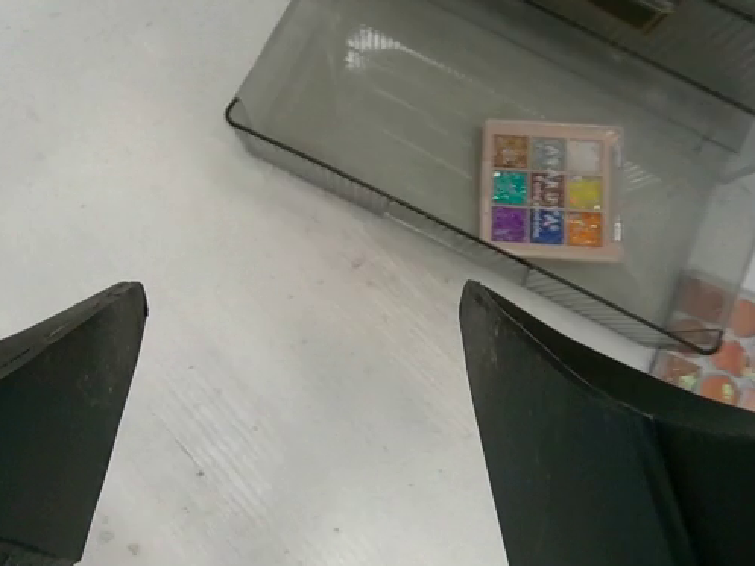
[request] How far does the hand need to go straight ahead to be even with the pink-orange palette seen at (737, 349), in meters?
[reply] Along where the gripper points, the separation between its tips and the pink-orange palette seen at (737, 349) is 0.063 meters.
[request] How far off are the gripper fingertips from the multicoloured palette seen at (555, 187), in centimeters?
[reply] The separation between the fingertips and the multicoloured palette seen at (555, 187) measures 20.2 centimeters.
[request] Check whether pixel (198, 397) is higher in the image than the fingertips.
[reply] No.
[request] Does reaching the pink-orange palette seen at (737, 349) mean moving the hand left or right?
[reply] The pink-orange palette seen at (737, 349) lies to the gripper's right.
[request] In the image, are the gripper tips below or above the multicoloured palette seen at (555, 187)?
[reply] The gripper tips appear below the multicoloured palette seen at (555, 187) in the image.
